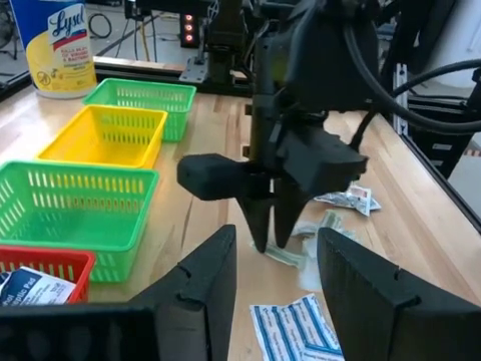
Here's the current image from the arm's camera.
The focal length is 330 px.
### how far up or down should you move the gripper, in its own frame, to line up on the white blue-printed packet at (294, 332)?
Down by 15.2 cm.

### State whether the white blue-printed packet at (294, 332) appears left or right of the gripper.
Right.

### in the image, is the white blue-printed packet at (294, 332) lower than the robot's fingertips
Yes.

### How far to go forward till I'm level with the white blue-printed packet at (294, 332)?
Approx. 11.3 cm.

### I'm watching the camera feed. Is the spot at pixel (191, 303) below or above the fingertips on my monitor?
Below.

